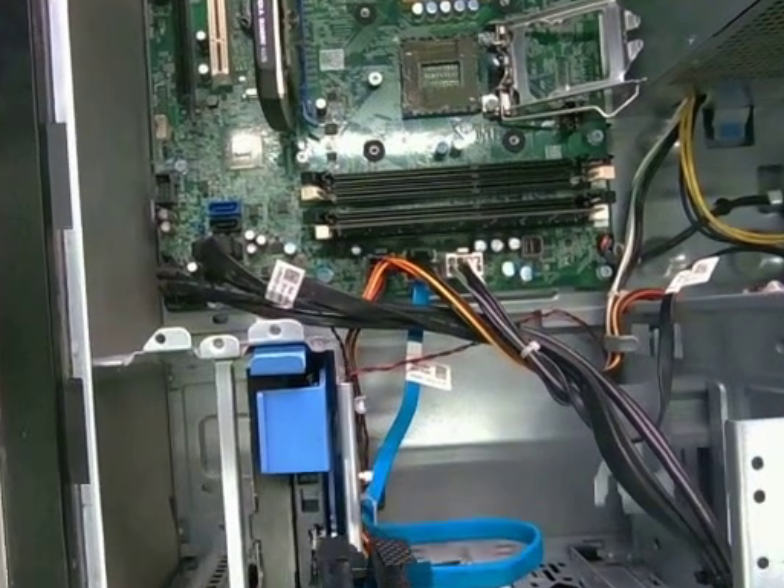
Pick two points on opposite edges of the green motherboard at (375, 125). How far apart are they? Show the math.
Actual size ≈ 24.5 cm
Edges: (153, 125), (605, 125)
Apparent size = 605 − 153 = 452 px
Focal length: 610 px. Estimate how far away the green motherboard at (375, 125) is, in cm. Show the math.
Distance from the camera = focal length × actual size ÷ apparent size = 610 × 24.5 ÷ 452 = 33.1 cm
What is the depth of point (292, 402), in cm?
18.9
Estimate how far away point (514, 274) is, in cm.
32.4
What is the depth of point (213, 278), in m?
0.294
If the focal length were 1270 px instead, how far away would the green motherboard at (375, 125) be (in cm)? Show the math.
Distance from the camera = focal length × actual size ÷ apparent size = 1270 × 24.5 ÷ 452 = 68.8 cm
